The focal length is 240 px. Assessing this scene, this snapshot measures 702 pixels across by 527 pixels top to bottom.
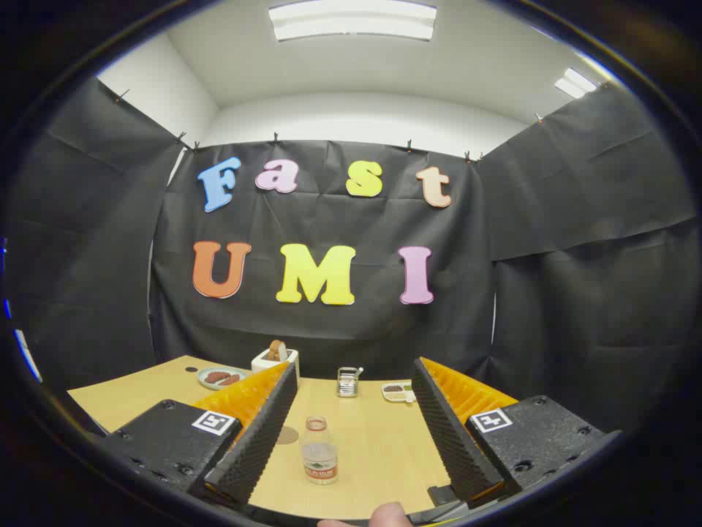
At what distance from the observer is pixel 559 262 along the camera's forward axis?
0.678 metres

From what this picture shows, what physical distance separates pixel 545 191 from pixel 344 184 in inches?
39.53

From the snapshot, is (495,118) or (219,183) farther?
(495,118)

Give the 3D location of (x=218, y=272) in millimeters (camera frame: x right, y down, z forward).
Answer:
(-667, 47, 1077)

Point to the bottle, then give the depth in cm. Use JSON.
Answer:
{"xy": [319, 449], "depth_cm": 27.6}

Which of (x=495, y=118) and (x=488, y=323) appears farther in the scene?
(x=495, y=118)

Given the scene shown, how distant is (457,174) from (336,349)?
125.3cm

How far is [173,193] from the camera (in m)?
1.167

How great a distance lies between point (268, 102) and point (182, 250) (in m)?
1.614

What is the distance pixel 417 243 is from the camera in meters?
1.105

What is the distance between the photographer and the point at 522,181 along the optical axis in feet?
2.910

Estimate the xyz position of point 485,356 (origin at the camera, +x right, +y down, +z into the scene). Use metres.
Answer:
(0.670, 0.526, 0.975)

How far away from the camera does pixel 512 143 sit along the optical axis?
36.21 inches

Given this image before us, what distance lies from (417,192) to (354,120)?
852 mm

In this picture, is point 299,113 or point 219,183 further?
point 299,113

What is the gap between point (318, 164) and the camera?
1235mm

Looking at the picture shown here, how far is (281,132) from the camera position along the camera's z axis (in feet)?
4.586

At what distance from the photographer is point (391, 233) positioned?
44.11 inches
